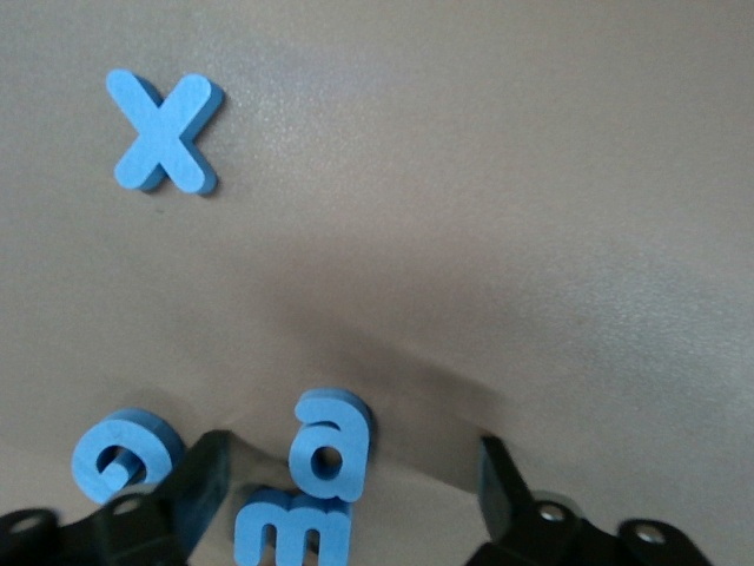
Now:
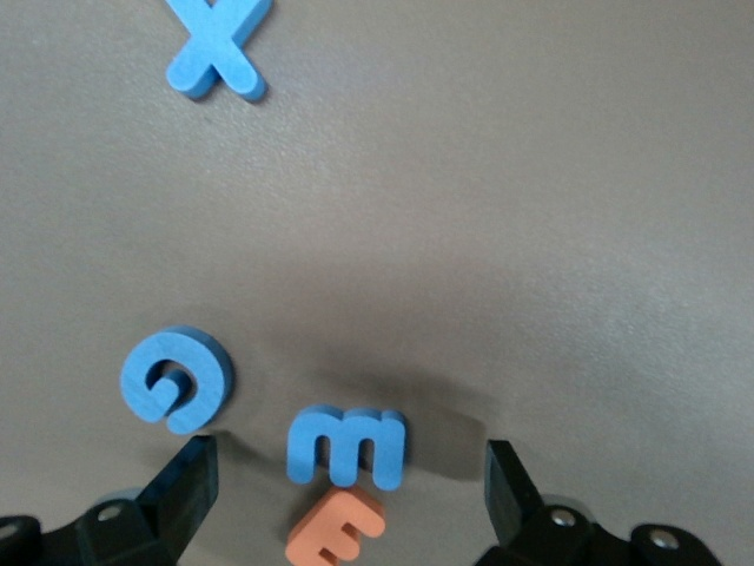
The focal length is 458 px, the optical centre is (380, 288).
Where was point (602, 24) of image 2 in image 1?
[562, 125]
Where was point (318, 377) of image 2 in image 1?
[268, 464]
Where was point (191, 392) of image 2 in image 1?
[141, 474]
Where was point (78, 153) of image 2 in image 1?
[32, 241]
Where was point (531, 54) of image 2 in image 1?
[488, 154]
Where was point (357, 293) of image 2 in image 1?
[307, 385]
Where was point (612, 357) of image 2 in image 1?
[564, 457]
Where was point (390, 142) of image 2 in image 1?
[341, 238]
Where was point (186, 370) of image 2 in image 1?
[136, 456]
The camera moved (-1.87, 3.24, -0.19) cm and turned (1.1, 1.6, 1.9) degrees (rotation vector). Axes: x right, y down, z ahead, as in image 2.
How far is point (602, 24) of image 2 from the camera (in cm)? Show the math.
In image 1: (562, 125)
Lens distortion: small
Corrected for the turn = (562, 125) rotated by (-1.1, -1.6, -1.9) degrees = (541, 131)
Disparity in y = 131 − 24 = 107 px
Pixels from centre = 131 − 288 = -157 px
Depth = (focal length × move down − pixels from centre × move ahead) ÷ disparity = (458 × 3.24 − (-157) × (-0.19)) ÷ 107 = (1483.92 − 29.83) ÷ 107 = 1454.09 ÷ 107 = 13.6 cm
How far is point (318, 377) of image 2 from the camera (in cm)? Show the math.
In image 1: (268, 464)
Lens distortion: small
Corrected for the turn = (268, 464) rotated by (-1.1, -1.6, -1.9) degrees = (260, 479)
Disparity in y = 479 − 377 = 102 px
Pixels from centre = 479 − 288 = 191 px
Depth = (focal length × move down − pixels from centre × move ahead) ÷ disparity = (458 × 3.24 − 191 × (-0.19)) ÷ 102 = (1483.92 − (-36.29)) ÷ 102 = 1520.21 ÷ 102 = 14.9 cm
